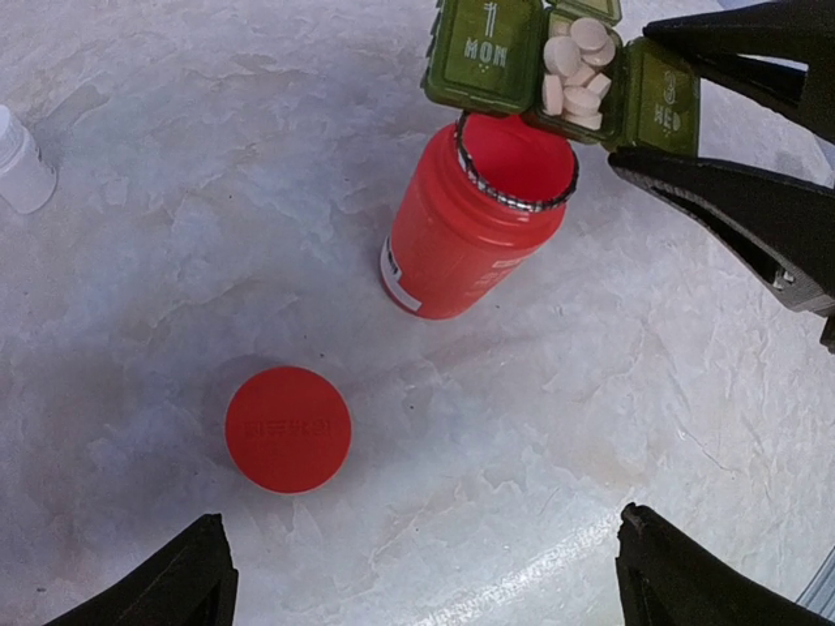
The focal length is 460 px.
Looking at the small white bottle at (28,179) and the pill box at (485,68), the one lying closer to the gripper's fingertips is the pill box.
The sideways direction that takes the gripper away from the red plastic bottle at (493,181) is left.
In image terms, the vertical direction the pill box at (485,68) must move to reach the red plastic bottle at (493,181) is down.
